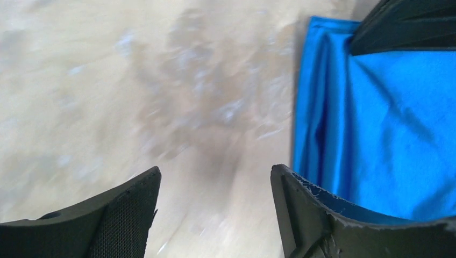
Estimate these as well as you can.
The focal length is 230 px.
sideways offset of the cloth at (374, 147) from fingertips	right by 126 millimetres
